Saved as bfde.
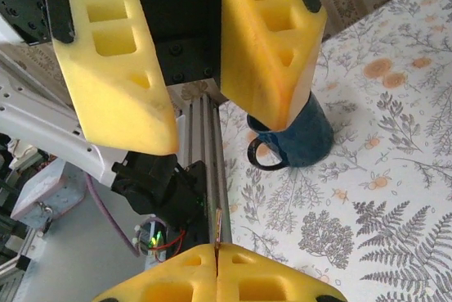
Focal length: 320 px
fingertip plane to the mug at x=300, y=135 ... 27.6 cm
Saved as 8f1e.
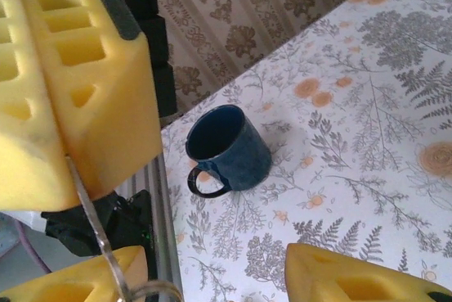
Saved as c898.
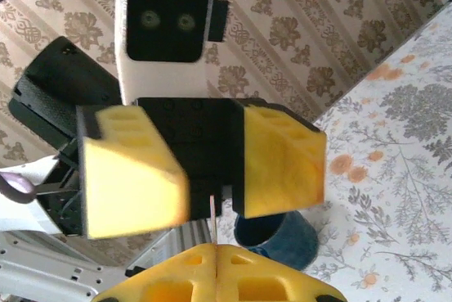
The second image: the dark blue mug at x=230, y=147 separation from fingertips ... 27.7 cm
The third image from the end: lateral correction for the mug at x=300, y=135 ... Right
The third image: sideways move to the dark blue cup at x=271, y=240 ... Right 7.4 cm
